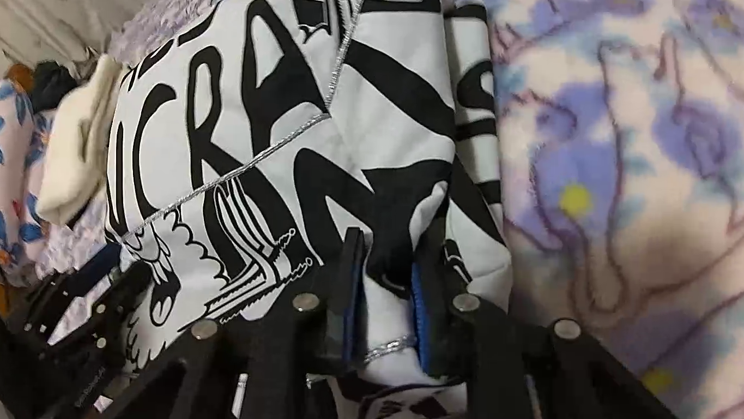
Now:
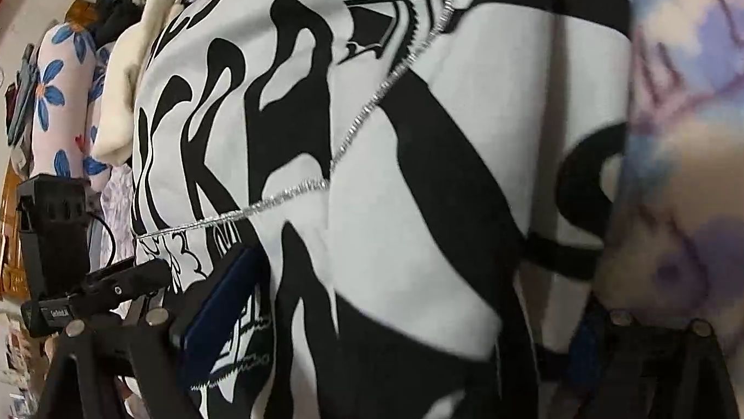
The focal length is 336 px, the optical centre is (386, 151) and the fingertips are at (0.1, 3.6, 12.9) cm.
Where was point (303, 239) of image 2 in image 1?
[321, 154]
